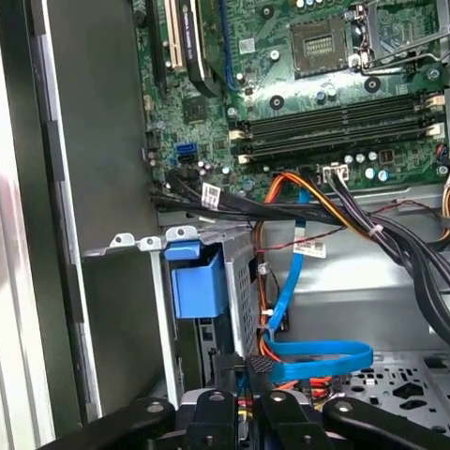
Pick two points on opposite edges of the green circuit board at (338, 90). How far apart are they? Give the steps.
Actual size ≈ 24.8 cm
Edge pixels: (145, 108), (447, 81)
Size in the image = √((447 - 145)² + (108 - 81)²) = 303 px
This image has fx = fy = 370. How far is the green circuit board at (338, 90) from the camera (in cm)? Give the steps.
Distance from the camera = focal length · actual size / size in the image = 370 · 24.8 / 303 = 30.3 cm
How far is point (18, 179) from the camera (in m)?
0.195
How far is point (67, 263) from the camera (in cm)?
19.7
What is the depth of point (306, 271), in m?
0.332
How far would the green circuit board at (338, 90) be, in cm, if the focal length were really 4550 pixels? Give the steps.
Distance from the camera = focal length · actual size / size in the image = 4550 · 24.8 / 303 = 372.4 cm
